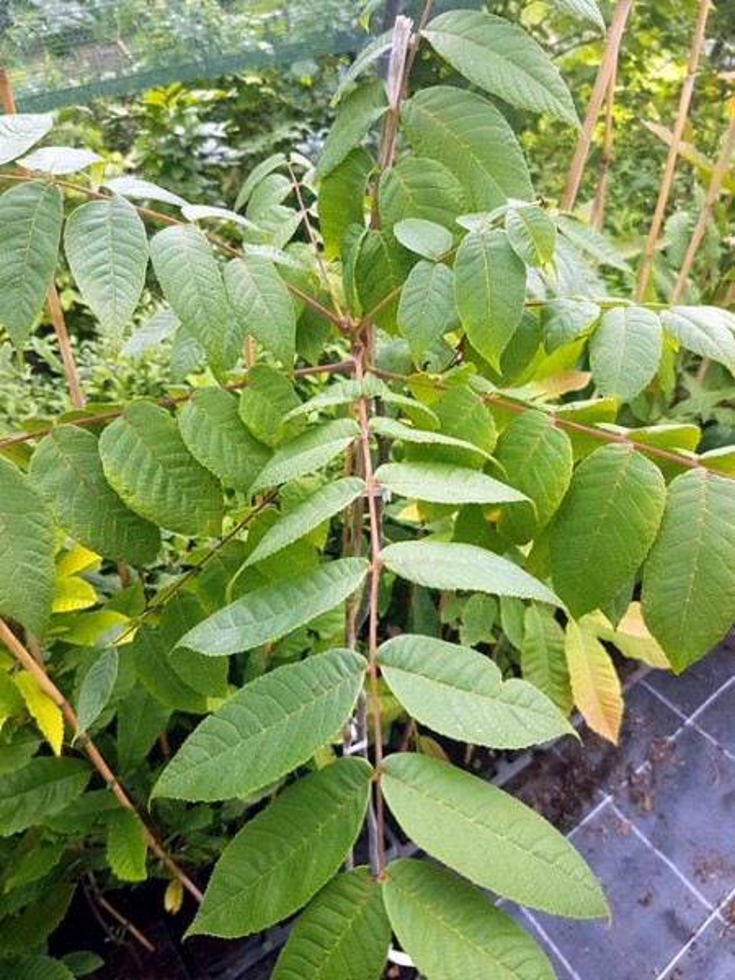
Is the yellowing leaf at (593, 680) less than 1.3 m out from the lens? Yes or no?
Yes.

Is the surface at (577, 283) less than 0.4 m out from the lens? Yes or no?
No.

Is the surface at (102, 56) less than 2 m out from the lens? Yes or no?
Yes.

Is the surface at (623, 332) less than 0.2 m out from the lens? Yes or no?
No.

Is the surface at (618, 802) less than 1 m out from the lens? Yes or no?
Yes.

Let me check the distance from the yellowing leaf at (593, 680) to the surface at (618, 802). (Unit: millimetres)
The real-world distance between the yellowing leaf at (593, 680) and the surface at (618, 802) is approximately 190 mm.

